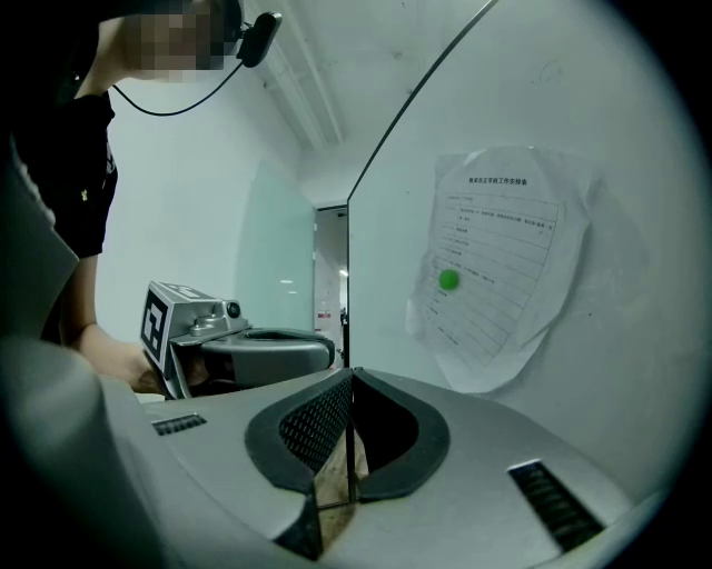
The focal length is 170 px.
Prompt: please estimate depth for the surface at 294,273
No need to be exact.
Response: 62 in

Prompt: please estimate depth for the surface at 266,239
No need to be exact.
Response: 51 in

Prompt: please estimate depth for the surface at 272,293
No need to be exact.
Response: 51 in

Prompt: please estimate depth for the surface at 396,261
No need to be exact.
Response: 14 in

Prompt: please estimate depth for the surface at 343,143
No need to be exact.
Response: 80 in

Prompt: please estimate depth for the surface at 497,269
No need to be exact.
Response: 6 in

